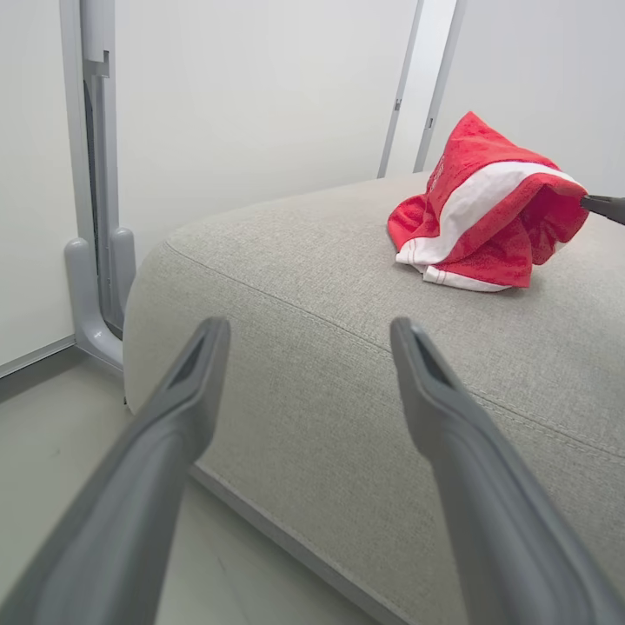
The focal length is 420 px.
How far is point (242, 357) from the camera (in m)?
0.370
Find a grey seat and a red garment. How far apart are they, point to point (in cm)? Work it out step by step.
Grey seat: pixel (561, 349), depth ~ 32.0 cm
Red garment: pixel (495, 214), depth ~ 34.0 cm
Offset across the image ~ 11.5 cm
Depth offset = 34.0 - 32.0 = 2.0 cm
Distance = sqrt(offset across the image**2 + depth offset**2) = sqrt(11.5**2 + 2.0**2) = 11.7 cm
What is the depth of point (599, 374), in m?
0.302
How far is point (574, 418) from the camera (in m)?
0.274
